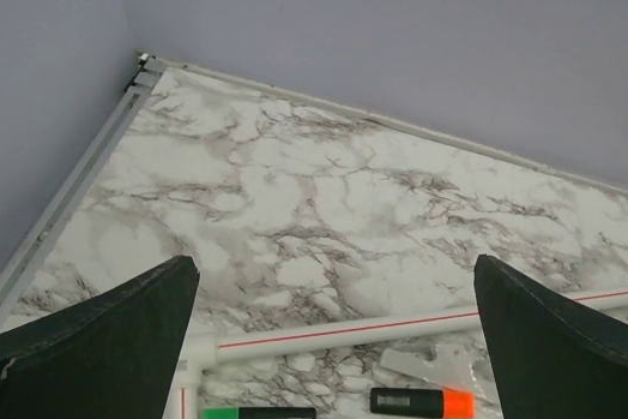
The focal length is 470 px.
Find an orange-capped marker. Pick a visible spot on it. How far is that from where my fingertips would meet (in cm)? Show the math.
Where the fingertips would meet: pixel (335, 267), depth ≈ 14.9 cm
Orange-capped marker: pixel (444, 405), depth ≈ 46.8 cm
Ahead = object depth - fingertip depth = 46.8 - 14.9 = 31.9 cm
Right of the fingertips ≈ 9.4 cm
Down from the fingertips ≈ 17.9 cm
Distance = √(ahead² + right² + down²) = √(31.9² + 9.4² + 17.9²) = 37.8 cm
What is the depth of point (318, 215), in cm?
57.5
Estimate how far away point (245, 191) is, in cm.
57.4
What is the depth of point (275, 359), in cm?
47.8
